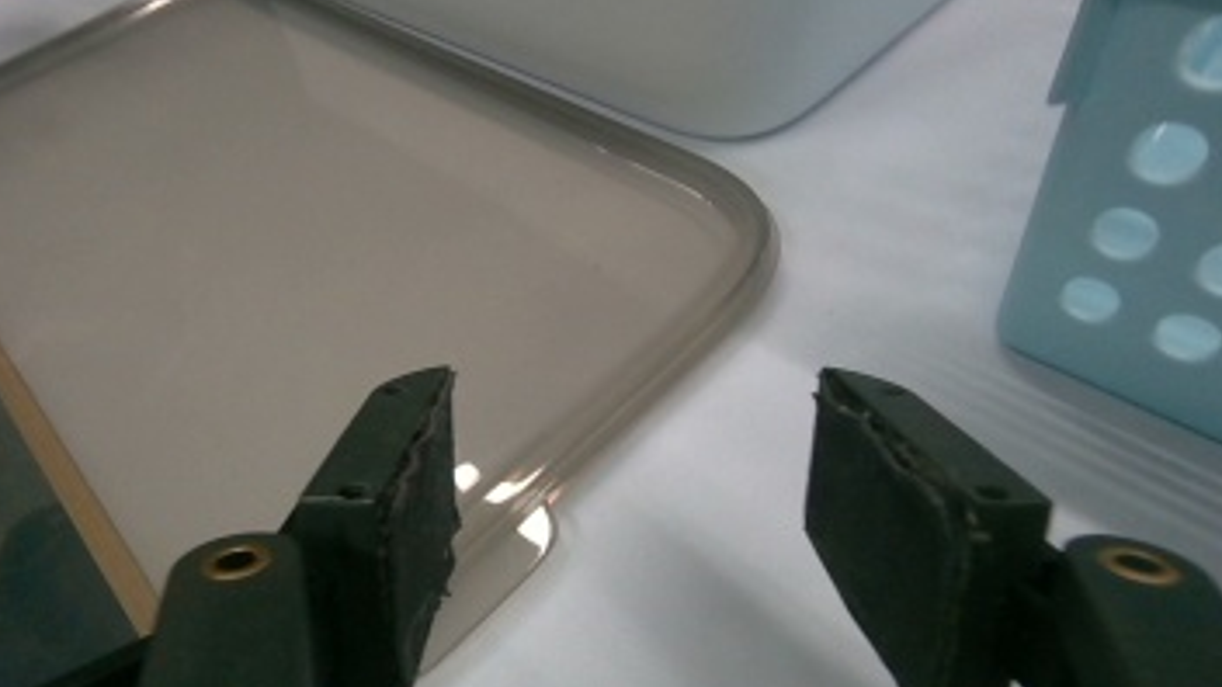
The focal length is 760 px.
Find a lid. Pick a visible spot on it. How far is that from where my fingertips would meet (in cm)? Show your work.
Where the fingertips would meet: at (627, 418), depth ~ 11.2 cm
Lid: at (265, 251), depth ~ 21.2 cm
Forward = object depth - fingertip depth = 21.2 - 11.2 = 10.0 cm
Right of the fingertips ~ -9.4 cm
Down from the fingertips ~ -4.1 cm
Distance = sqrt(forward**2 + right**2 + down**2) = sqrt(10.0**2 + (-9.4)**2 + (-4.1)**2) = 14.3 cm
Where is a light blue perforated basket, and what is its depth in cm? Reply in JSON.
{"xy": [1189, 220], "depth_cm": 11.2}
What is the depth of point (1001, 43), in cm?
22.4
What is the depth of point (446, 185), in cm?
21.9
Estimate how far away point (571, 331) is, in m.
0.176
